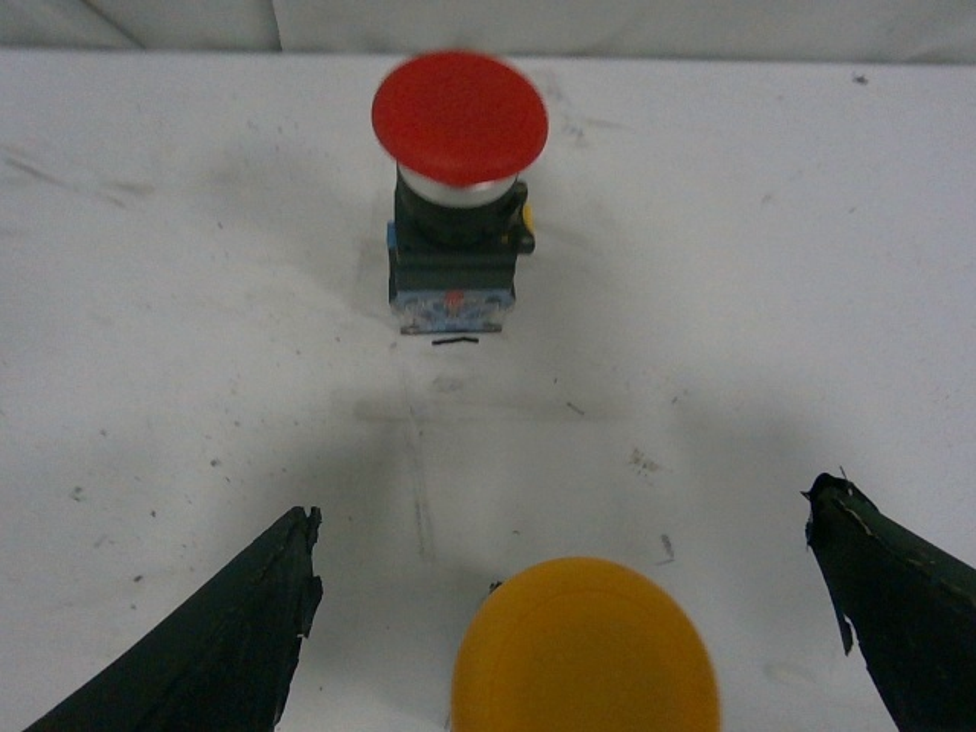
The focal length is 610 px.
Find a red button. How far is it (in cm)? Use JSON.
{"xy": [461, 179], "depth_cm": 12.9}
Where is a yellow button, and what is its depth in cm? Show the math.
Location: (587, 648)
Edges: (461, 644), (703, 644)
Apparent span = 703 - 461 = 242 px
True span ≈ 3.5 cm
Depth = focal length · true span / apparent span = 610 · 3.5 / 242 = 8.8 cm
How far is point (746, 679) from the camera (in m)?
0.156
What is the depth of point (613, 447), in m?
0.181
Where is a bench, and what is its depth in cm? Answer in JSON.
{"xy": [185, 305], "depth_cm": 18.8}
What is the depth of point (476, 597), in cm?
15.9
